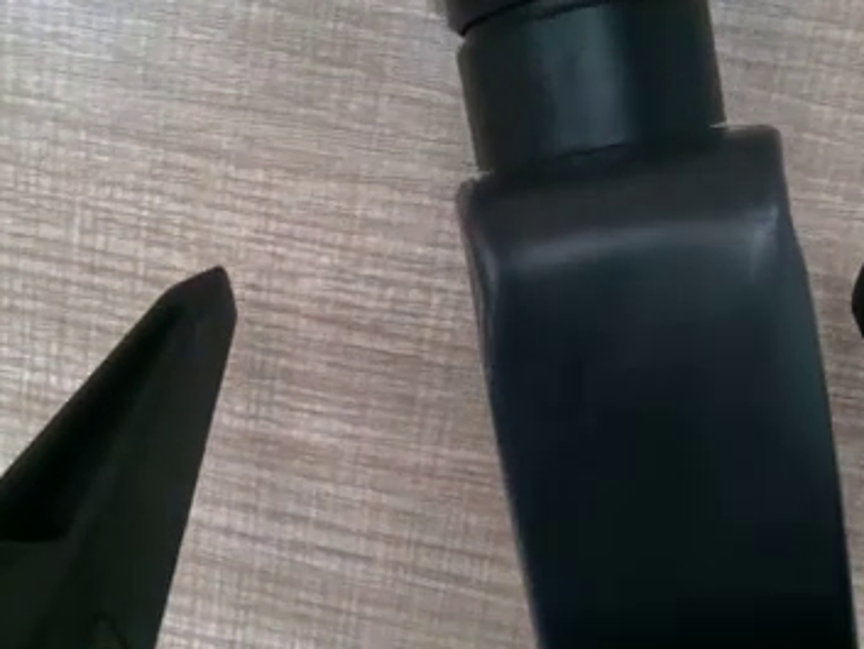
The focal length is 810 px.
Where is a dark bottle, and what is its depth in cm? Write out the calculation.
Pixel: (630, 233)
Edges: (483, 340), (807, 288)
Size in the image = √((807 - 483)² + (340 - 288)²) = 328 px
True size ≈ 3.3 cm
Depth = focal length × true size / size in the image = 810 × 3.3 / 328 = 8.1 cm
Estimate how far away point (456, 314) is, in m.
0.146
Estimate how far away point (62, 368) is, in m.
0.153
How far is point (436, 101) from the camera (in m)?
0.138
